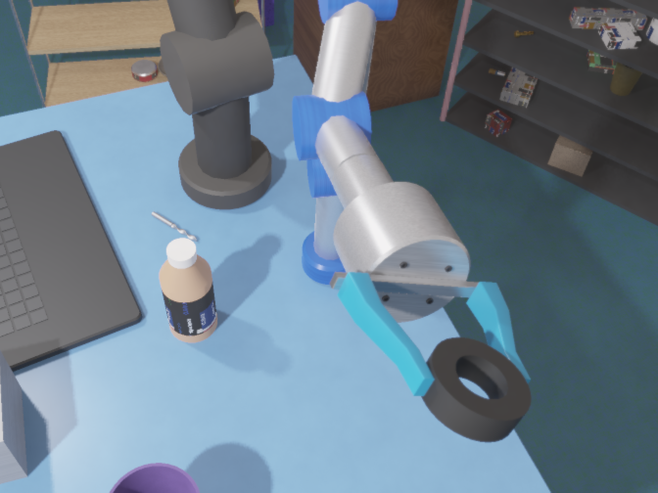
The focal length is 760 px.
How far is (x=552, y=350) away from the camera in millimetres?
1995

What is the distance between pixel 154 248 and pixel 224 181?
4.93 inches

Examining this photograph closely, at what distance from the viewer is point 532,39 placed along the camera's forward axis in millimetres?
2298

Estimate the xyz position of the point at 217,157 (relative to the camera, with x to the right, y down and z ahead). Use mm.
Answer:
(-140, -112, 956)

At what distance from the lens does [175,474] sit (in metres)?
0.687

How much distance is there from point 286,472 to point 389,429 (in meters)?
0.120

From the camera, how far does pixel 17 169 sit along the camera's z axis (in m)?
1.009

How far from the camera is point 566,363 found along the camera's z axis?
197.3cm

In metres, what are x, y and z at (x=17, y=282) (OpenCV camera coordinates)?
(-0.370, 0.042, 0.897)

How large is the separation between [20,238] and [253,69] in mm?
361

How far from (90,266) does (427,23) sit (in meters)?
1.689

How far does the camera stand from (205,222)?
984 mm

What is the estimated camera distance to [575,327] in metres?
2.044

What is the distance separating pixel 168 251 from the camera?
30.61 inches

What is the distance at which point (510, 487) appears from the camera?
0.784 m

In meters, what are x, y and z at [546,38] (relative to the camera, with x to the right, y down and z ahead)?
(0.659, -0.630, 2.305)

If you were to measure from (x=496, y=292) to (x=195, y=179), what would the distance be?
1.883ft

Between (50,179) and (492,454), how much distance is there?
0.653 metres
